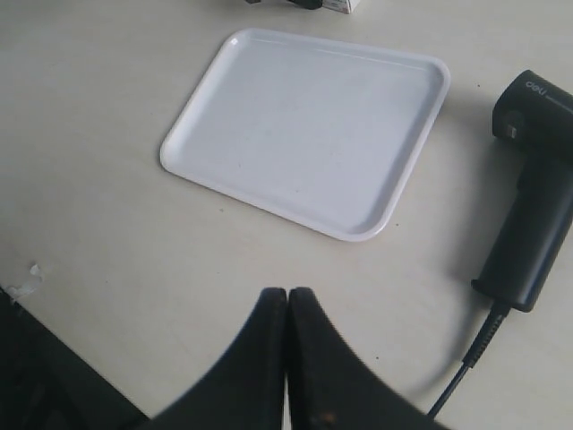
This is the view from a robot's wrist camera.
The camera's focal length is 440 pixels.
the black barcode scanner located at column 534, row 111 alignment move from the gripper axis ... Right: 17.0 centimetres and up: 2.3 centimetres.
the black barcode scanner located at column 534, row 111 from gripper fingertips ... 26.5 centimetres.
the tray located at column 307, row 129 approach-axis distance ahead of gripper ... 33.3 centimetres.
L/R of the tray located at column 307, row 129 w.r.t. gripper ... Right.
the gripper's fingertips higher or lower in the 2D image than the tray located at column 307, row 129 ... Lower.
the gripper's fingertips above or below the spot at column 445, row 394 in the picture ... Above.
